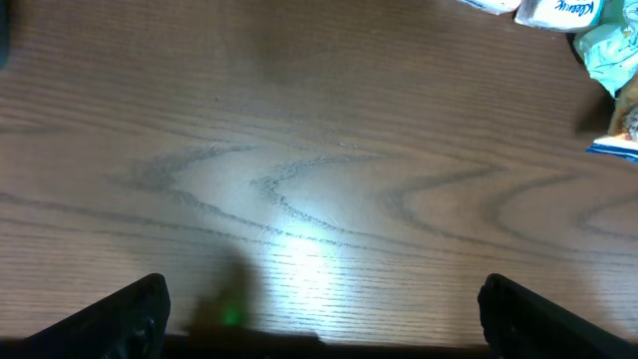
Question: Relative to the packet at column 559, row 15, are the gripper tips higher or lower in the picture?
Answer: lower

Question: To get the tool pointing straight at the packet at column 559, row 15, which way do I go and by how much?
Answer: right: 0.171 m, up: 0.077 m

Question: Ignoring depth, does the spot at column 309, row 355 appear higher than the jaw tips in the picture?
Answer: no

